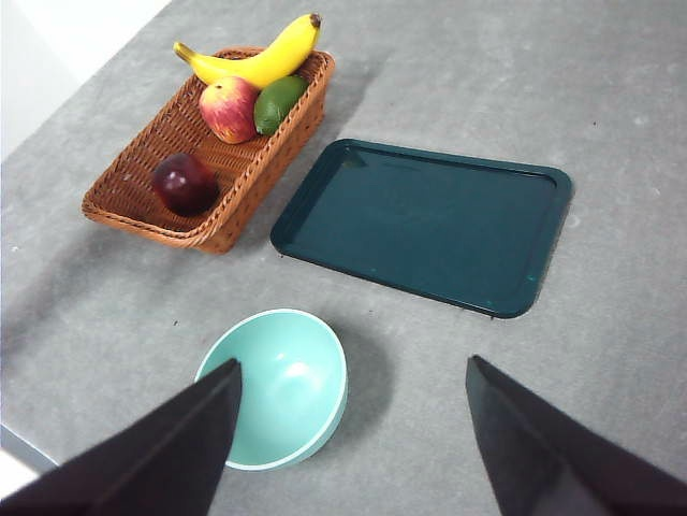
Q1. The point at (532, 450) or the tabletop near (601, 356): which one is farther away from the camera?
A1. That's the tabletop near (601, 356).

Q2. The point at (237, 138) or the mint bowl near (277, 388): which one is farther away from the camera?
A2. That's the point at (237, 138).

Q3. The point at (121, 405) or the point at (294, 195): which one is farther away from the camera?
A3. That's the point at (294, 195).

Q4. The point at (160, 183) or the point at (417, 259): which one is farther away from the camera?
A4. That's the point at (160, 183).

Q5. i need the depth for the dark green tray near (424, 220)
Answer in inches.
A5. The camera is 18.3 inches from the dark green tray near (424, 220).

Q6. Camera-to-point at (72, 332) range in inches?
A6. I'd say 20.0 inches.

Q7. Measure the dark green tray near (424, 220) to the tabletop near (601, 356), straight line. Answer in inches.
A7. 7.5 inches or so.

